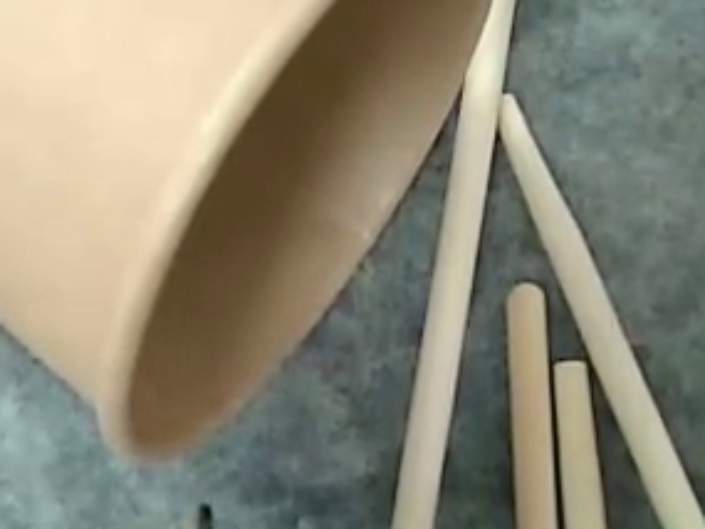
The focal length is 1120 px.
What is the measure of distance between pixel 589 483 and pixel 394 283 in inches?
1.49

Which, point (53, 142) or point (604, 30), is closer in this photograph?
point (53, 142)

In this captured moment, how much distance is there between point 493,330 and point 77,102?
7.8cm

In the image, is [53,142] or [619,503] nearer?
[53,142]

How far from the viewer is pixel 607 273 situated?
0.525 ft

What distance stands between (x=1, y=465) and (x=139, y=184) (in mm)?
77

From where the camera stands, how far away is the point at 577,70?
0.17 metres

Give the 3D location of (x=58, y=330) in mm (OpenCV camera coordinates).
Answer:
(-26, 6, 97)

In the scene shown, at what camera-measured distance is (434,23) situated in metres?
0.14

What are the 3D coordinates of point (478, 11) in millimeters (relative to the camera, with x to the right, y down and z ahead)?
(15, -30, 138)

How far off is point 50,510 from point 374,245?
0.06 m

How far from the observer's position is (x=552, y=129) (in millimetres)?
165

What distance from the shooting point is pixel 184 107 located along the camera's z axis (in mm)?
88

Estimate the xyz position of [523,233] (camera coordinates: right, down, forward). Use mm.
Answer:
(24, -4, 159)

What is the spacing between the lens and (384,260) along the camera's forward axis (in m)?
0.16

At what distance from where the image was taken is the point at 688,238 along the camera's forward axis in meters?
0.16

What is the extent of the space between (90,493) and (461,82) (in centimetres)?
7.4

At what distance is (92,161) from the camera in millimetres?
91

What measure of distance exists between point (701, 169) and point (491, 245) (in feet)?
0.11

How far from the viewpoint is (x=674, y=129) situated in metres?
0.17
